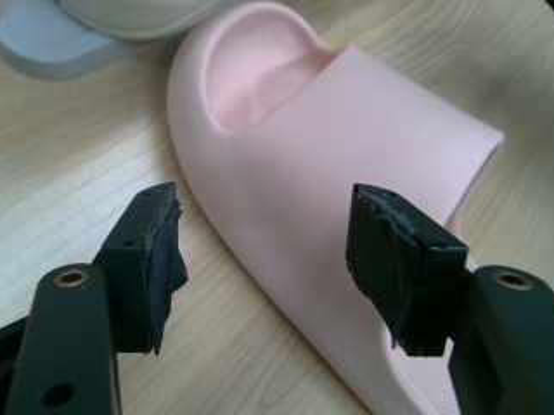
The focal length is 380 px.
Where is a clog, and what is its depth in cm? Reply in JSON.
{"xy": [298, 121], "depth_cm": 14.9}
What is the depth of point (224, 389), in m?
0.151
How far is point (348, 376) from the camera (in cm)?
15.9
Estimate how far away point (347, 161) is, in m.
0.139
